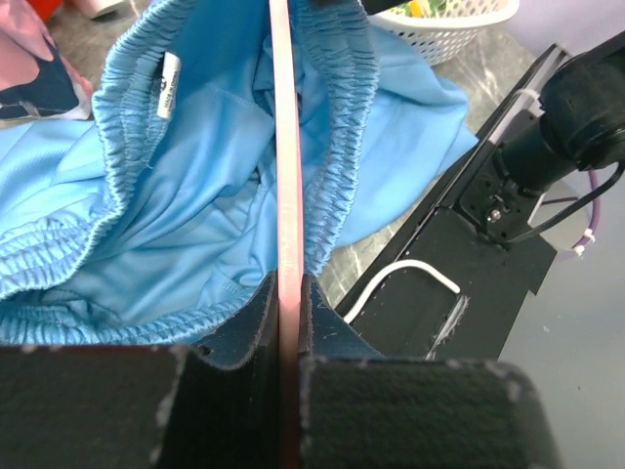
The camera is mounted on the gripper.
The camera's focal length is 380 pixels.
Question: Find the distance between the point at 617,113 and the camera. Measure in inches. A rough figure will do. Tell me briefly.
Answer: That's 11 inches.

Question: Find the distance between the point at 368,226 and the camera. Measure in inches. A rough figure will do. Tell me briefly.
Answer: That's 13 inches.

Question: Find the distance between the point at 282,17 and the camera. Measure in inches. A rough figure will do. Tell me briefly.
Answer: That's 5 inches.

Question: Find the distance between the point at 587,114 and the camera. Measure in inches. A rough figure will do. Tell me briefly.
Answer: That's 12 inches.

Question: Find the distance between the point at 231,177 and the camera. Measure in inches. A rough figure will do. Tell me briefly.
Answer: That's 11 inches.

